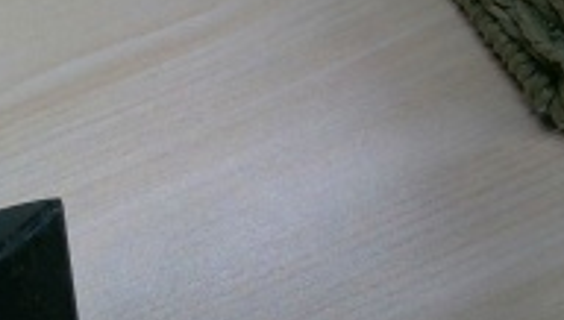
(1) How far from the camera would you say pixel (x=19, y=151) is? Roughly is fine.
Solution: 0.15 m
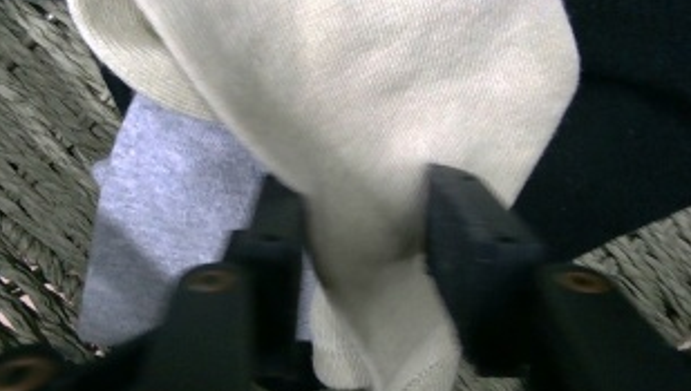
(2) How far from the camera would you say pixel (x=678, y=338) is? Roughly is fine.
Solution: 0.15 m
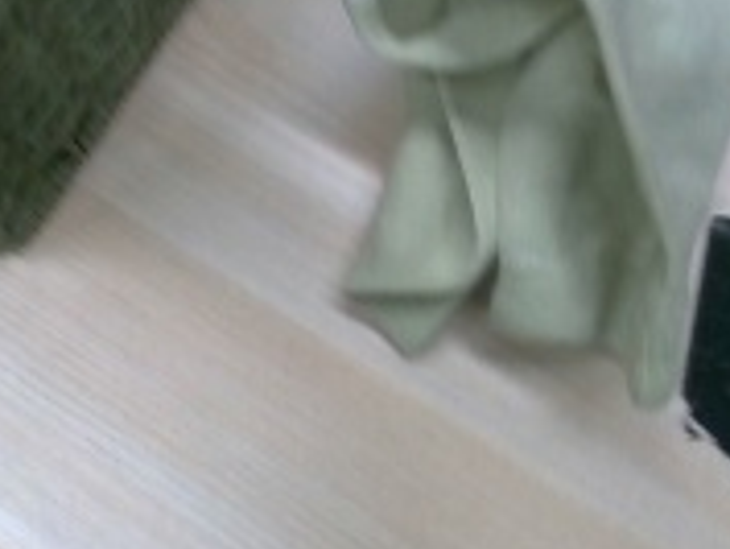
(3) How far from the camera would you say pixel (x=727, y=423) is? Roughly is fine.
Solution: 0.10 m
